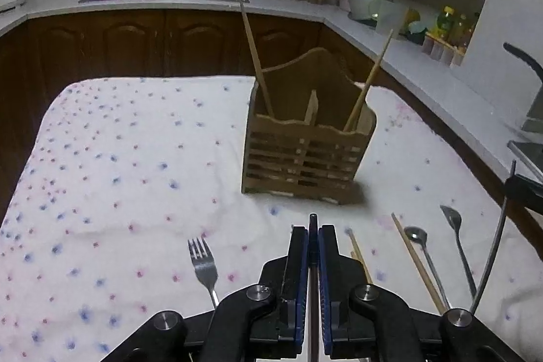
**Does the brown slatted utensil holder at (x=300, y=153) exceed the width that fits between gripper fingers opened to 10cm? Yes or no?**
yes

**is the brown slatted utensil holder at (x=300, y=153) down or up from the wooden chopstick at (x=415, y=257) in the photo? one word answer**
up

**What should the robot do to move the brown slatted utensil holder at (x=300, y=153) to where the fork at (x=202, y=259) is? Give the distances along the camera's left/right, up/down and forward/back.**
10.1cm left / 11.1cm down / 6.7cm back

